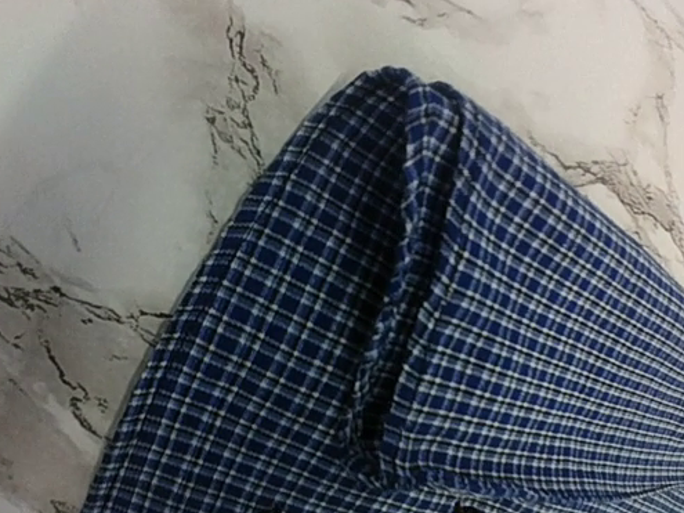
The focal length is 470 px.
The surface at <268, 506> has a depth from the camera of 11 centimetres.
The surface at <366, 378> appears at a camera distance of 11 centimetres.
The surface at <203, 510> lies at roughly 10 centimetres from the camera.
